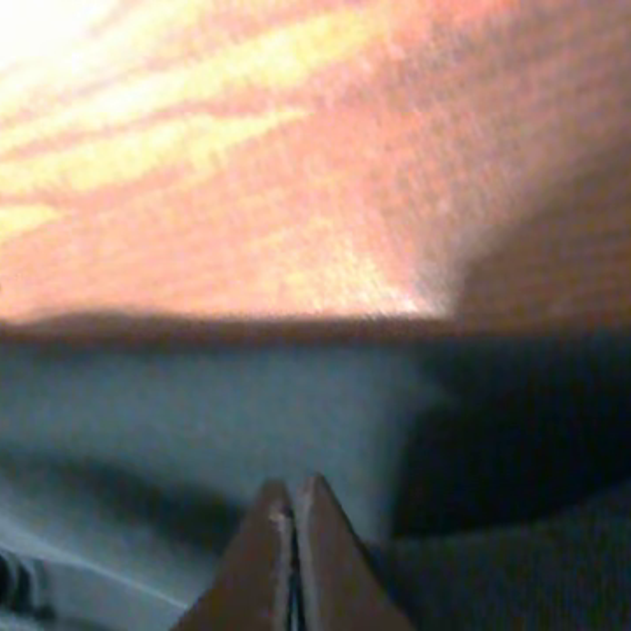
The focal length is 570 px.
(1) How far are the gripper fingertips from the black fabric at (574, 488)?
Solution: 59 mm
